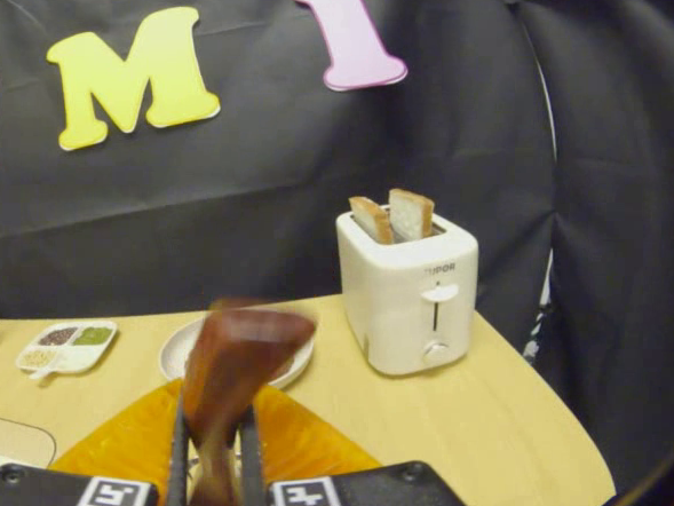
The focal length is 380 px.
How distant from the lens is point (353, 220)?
493 millimetres

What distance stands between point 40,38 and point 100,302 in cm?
71.1

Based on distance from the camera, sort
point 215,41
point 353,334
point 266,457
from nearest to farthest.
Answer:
point 266,457
point 353,334
point 215,41

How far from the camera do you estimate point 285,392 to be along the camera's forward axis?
0.39 meters

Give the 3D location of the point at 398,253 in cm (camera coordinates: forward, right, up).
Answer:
(36.2, 6.2, -0.1)

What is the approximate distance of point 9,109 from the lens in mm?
479

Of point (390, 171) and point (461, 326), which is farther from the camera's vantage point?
point (390, 171)

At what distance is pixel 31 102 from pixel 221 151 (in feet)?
1.45

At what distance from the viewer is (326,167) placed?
67.2 cm

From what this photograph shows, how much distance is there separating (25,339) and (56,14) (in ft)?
2.63

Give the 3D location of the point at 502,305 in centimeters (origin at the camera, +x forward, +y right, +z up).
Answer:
(84.2, 42.6, -14.3)

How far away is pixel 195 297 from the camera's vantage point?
27.54 inches

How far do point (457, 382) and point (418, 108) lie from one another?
1.815 ft

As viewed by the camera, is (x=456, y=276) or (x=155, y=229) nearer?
(x=456, y=276)

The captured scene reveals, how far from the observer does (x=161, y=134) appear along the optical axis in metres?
0.60

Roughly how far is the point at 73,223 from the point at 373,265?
1.995 ft

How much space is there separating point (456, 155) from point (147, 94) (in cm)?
63.1

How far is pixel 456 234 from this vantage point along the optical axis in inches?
15.18

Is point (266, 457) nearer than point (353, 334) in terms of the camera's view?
Yes

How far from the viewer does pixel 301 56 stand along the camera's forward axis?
1.976 ft

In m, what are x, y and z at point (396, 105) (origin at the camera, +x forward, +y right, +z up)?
(0.658, 0.135, 0.312)

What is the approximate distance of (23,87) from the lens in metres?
0.48

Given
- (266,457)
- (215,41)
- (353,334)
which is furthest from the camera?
(215,41)
